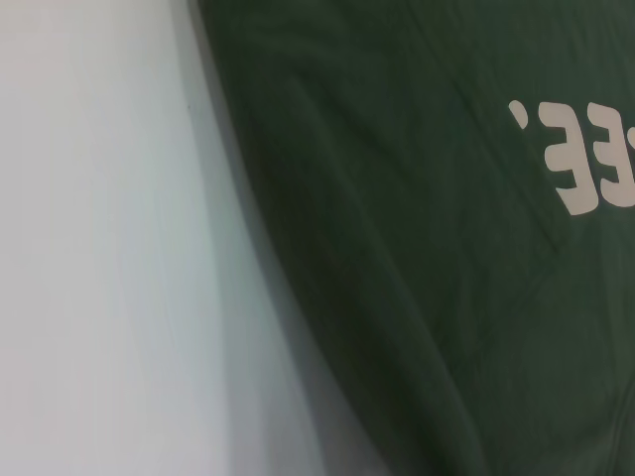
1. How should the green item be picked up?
Pinch a fold and lift gently
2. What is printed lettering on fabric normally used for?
It is normally used to show a name, brand or message.
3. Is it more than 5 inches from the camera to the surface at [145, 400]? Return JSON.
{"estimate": true}
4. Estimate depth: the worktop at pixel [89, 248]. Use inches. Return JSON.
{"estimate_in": 6.3}
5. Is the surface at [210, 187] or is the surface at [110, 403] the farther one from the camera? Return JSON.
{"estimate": "surface at [210, 187]"}
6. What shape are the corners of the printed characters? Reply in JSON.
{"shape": "rounded"}
